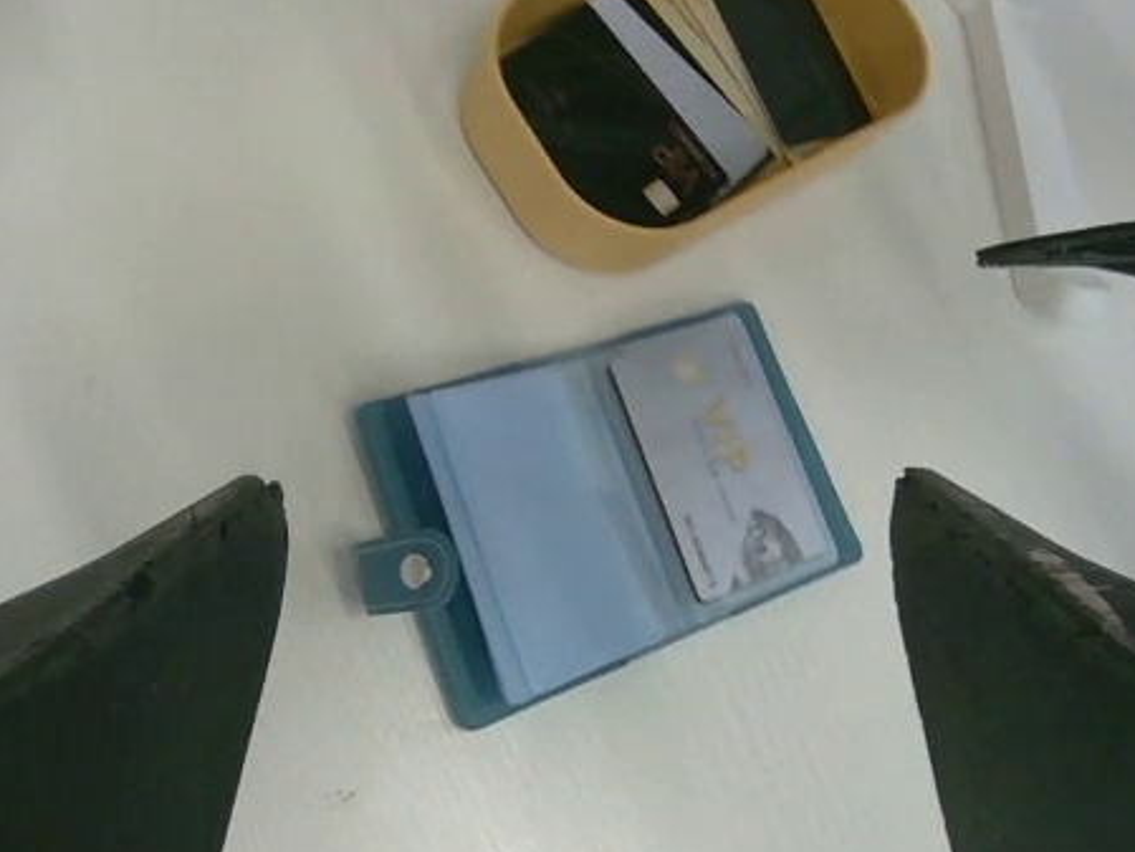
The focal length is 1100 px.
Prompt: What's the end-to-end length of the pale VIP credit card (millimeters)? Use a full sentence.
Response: In real life, the pale VIP credit card is about 91 millimeters long.

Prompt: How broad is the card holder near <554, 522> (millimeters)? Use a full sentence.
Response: The breadth of the card holder near <554, 522> is about 99 millimeters.

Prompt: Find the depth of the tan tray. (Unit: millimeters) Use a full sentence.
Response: The tan tray lies at roughly 362 millimeters from the camera.

